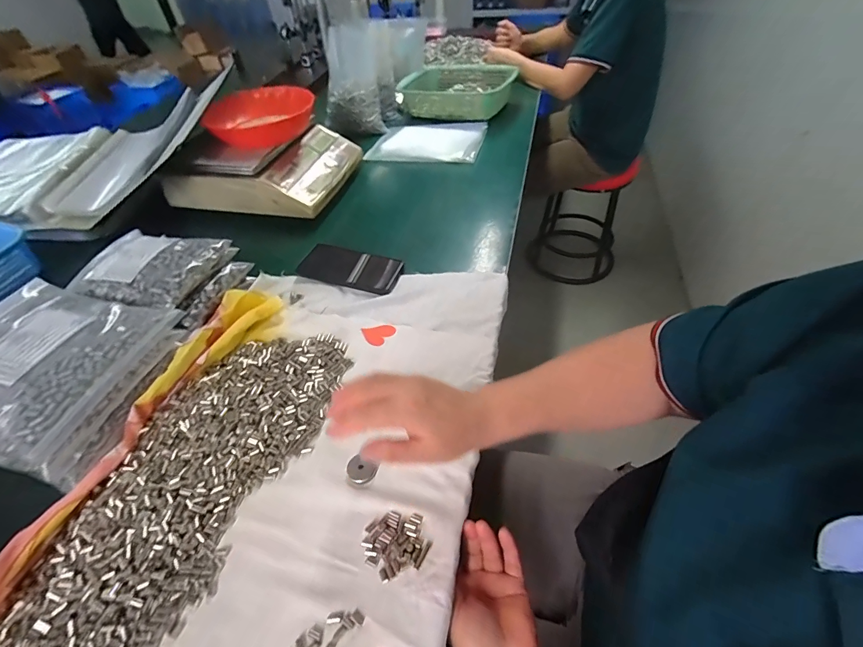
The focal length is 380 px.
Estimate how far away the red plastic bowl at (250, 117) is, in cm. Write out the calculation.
Endpoints: (200, 122), (313, 107)
True size: about 22.9 cm
Apparent size = sqrt((313 - 200)^2 + (122 - 107)^2) = 114 px
Distance from the camera = focal length * true size / apparent size = 380 * 22.9 / 114 = 76.3 cm
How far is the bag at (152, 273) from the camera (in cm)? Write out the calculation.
Endpoints: (67, 287), (237, 248)
True size: about 23.6 cm
Apparent size = sqrt((237 - 67)^2 + (287 - 248)^2) = 174 px
Distance from the camera = focal length * true size / apparent size = 380 * 23.6 / 174 = 51.5 cm
